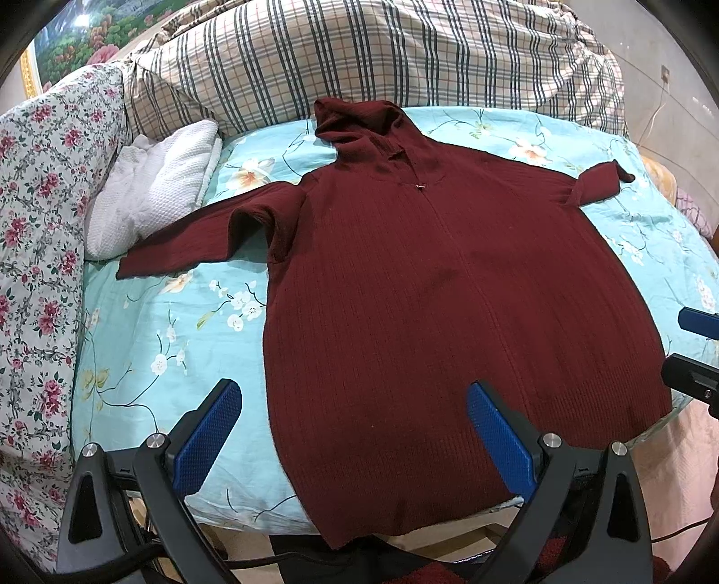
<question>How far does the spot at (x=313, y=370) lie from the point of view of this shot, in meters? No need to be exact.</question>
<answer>0.24 meters</answer>
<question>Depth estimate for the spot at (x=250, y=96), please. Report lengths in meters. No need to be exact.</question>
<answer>0.46 meters</answer>
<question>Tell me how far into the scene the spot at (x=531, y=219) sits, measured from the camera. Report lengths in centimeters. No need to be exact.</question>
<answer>32 centimeters</answer>
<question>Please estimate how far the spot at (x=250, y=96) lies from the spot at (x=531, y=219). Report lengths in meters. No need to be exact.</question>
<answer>0.61 meters</answer>
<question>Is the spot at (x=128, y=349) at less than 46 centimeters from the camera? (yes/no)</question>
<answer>yes</answer>
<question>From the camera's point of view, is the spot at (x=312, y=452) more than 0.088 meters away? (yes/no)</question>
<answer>yes</answer>
